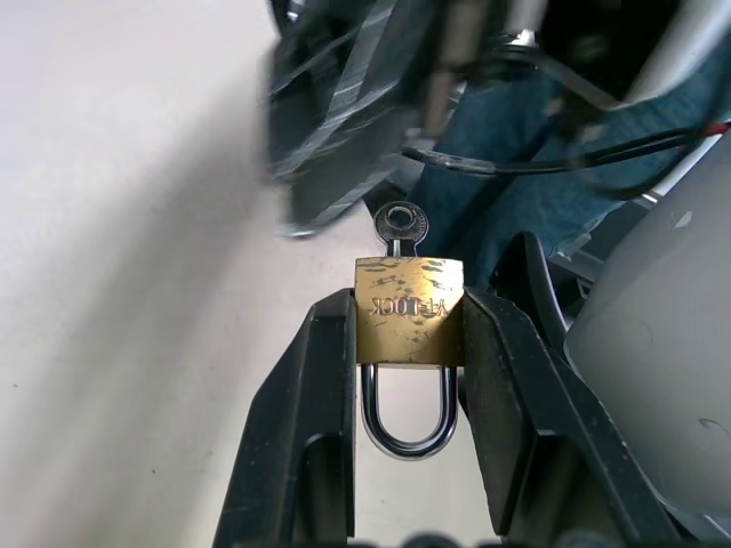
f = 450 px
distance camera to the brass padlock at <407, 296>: 3.6 inches
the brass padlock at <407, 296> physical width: 0.8 inches
